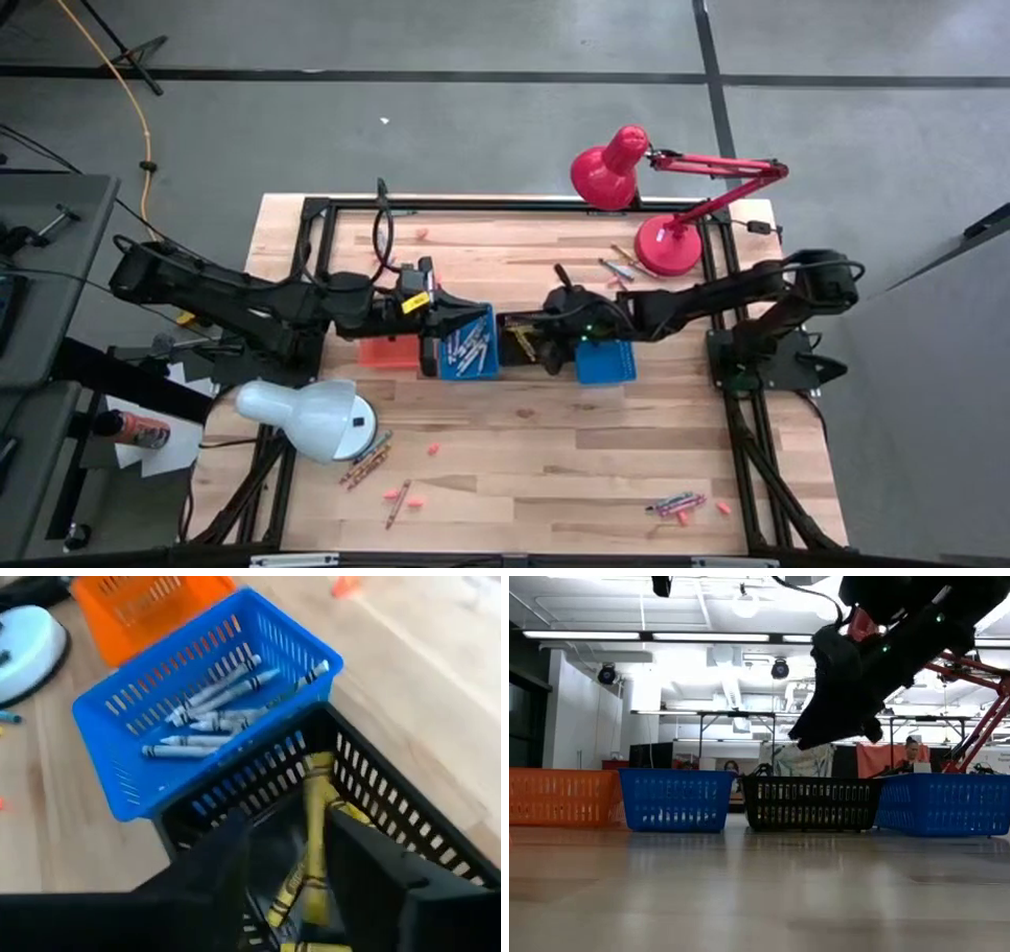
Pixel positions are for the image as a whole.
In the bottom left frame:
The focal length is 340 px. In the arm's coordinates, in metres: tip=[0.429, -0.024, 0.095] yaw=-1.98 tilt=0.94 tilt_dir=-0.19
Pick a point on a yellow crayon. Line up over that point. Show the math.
Yellow crayon: at (315, 802)
Where the gripper would land: (328, 885)
Offset right in the image ≈ -0.002 m
Offset up in the image ≈ 0.046 m
Image right, in the arm's axes = (cos(yaw), sin(yaw)) = (cos(-1.98), sin(-1.98)) = (-0.398, -0.917)
Image up, in the arm's axes = (-sin(yaw), cos(yaw)) = (0.917, -0.398)
Move = offset right × image right + offset up × image up = -0.002 × (-0.398, -0.917) + 0.046 × (0.917, -0.398) = (0.043, -0.016) m
Target = tip + move = (0.429, -0.024) + (0.043, -0.016) = (0.472, -0.040) m
Distance to move = √(0.043² + (-0.016)²) = 0.046 m
Already lined up (within 0.02 m)? 0.046 ≥ 0.02, so no
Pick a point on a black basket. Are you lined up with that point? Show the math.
Black basket: at (389, 816)
Where the gripper would land: (328, 885)
Offset right in the image ≈ 0.037 m
Offset up in the image ≈ 0.027 m
Image right, in the arm's axes = (cos(yaw), sin(yaw)) = (cos(-1.98), sin(-1.98)) = (-0.398, -0.917)
Image up, in the arm's axes = (-sin(yaw), cos(yaw)) = (0.917, -0.398)
Move = offset right × image right + offset up × image up = 0.037 × (-0.398, -0.917) + 0.027 × (0.917, -0.398) = (0.010, -0.045) m
Target = tip + move = (0.429, -0.024) + (0.010, -0.045) = (0.439, -0.069) m
Distance to move = √(0.010² + (-0.045)²) = 0.046 m
Lined up (within 0.02 m)? 0.046 ≥ 0.02, so no
